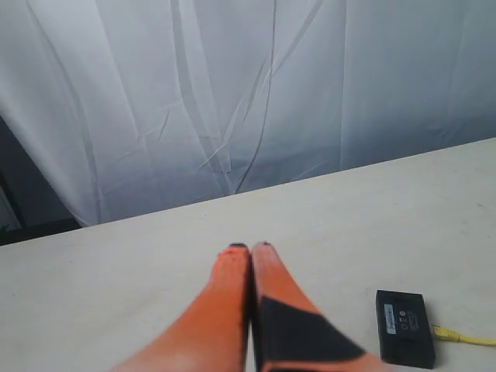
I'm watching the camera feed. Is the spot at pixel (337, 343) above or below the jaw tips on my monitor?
below
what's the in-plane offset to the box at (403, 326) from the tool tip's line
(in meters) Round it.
right: 0.17 metres / down: 0.25 metres
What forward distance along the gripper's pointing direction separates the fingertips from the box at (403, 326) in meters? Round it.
0.24 metres
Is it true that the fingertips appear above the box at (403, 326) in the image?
yes
